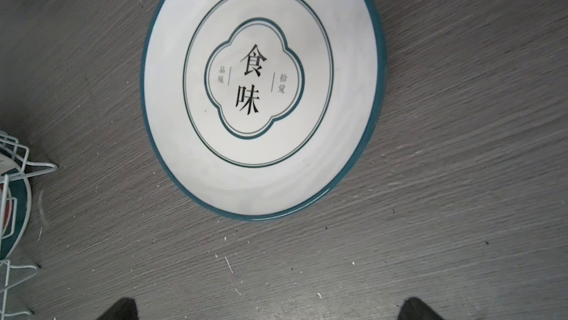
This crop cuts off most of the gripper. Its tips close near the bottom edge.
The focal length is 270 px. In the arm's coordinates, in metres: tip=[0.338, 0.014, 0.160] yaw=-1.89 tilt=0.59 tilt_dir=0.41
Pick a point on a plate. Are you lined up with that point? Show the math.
Plate: at (264, 62)
Going straight down, the gripper lands at: (347, 213)
Error right in the picture ≈ -0.063 m
Error up in the picture ≈ 0.118 m
Picture right, in the arm's axes = (cos(yaw), sin(yaw)) = (cos(-1.89), sin(-1.89)) = (-0.314, -0.949)
Picture up, in the arm's axes = (-sin(yaw), cos(yaw)) = (0.949, -0.314)
Move = error right · picture right + error up · picture up = -0.063 · (-0.314, -0.949) + 0.118 · (0.949, -0.314) = (0.132, 0.023) m
New position = tip + move = (0.338, 0.014) + (0.132, 0.023) = (0.470, 0.037) m
Length of the move = √(0.132² + 0.023²) = 0.134 m
Lined up (within 0.02 m)? 0.134 ≥ 0.02, so no
